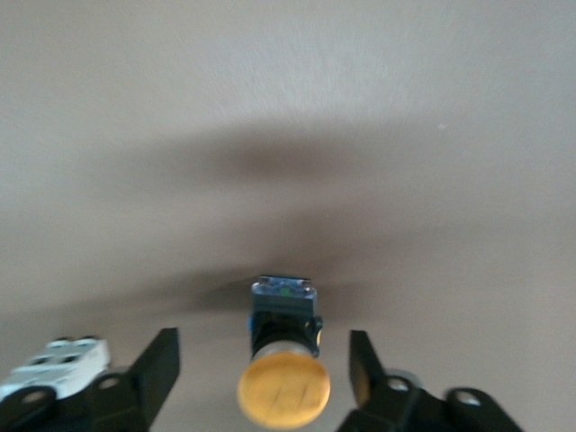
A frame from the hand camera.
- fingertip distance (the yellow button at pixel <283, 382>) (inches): 1
